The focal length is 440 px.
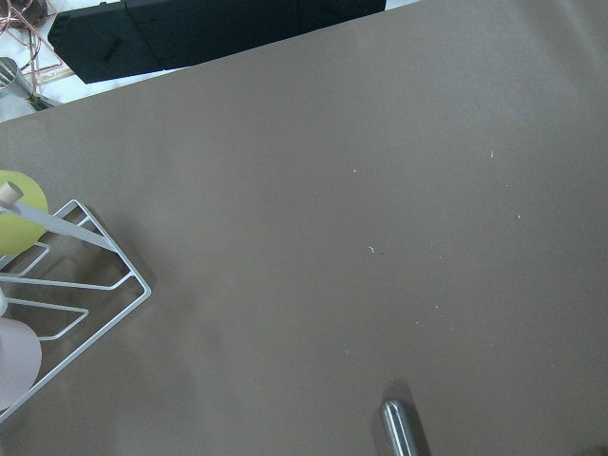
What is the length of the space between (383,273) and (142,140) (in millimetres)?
300

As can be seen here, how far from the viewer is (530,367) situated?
0.420 m

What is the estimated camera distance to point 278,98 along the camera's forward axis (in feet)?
1.624

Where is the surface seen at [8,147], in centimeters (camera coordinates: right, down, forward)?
(-33.4, -9.4, 49.6)

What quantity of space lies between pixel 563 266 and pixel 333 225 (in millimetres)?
232

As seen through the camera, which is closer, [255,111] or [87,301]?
[87,301]

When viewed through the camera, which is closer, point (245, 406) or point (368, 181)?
point (245, 406)

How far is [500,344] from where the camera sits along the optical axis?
42.6cm

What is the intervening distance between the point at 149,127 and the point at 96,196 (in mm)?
95

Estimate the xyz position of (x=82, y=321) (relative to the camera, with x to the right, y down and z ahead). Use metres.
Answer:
(-0.226, 0.093, 0.448)

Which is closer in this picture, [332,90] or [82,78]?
[332,90]

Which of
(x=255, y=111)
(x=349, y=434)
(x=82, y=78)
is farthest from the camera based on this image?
(x=82, y=78)

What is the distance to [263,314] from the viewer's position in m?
0.443

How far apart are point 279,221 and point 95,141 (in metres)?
0.229

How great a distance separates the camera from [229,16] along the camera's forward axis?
506 mm

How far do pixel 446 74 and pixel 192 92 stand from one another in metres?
0.287

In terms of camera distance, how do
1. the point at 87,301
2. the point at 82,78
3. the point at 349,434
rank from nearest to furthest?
1. the point at 349,434
2. the point at 87,301
3. the point at 82,78

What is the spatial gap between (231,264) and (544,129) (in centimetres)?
36.3

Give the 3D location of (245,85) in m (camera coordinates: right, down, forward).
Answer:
(-0.067, -0.165, 0.500)

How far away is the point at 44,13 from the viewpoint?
0.633 metres

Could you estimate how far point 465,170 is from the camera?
0.467 m

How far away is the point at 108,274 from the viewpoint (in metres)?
0.458

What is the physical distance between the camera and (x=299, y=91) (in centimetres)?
49.6
